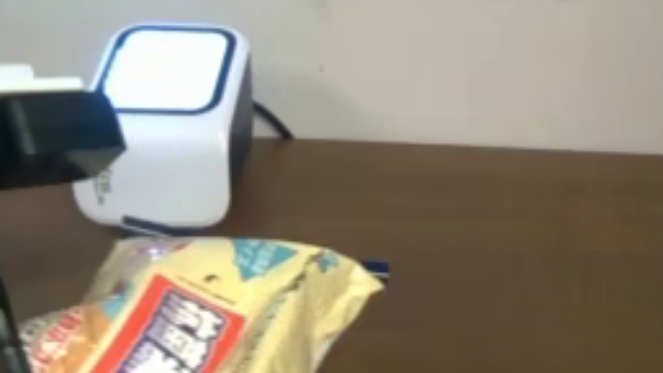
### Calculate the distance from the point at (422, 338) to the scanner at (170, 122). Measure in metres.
They're about 0.198 metres apart.

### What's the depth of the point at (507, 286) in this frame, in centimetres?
Around 44.9 centimetres.

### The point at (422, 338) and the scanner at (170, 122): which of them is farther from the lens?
The scanner at (170, 122) lies farther out.

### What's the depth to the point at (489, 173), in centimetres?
58.3 centimetres.

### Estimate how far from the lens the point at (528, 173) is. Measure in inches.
The depth is 22.9 inches.

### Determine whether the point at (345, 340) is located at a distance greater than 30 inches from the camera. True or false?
false

